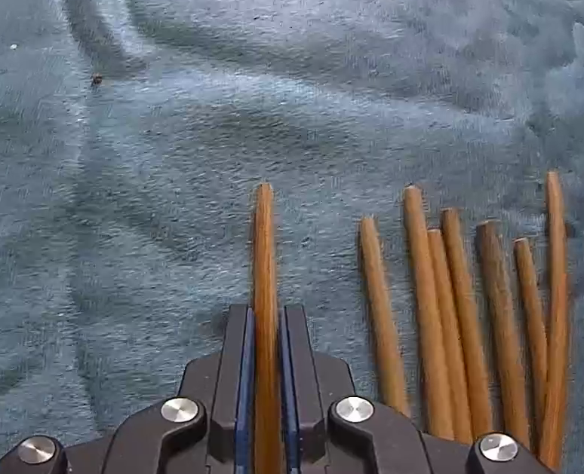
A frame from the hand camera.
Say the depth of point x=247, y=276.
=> 5.3 in
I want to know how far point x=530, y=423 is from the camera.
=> 5.3 in
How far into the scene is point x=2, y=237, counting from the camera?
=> 4.9 in
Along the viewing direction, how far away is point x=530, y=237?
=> 6.1 in
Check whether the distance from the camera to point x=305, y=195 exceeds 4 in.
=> yes
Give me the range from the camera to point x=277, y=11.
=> 6.6 in
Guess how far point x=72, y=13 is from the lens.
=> 6.0 in
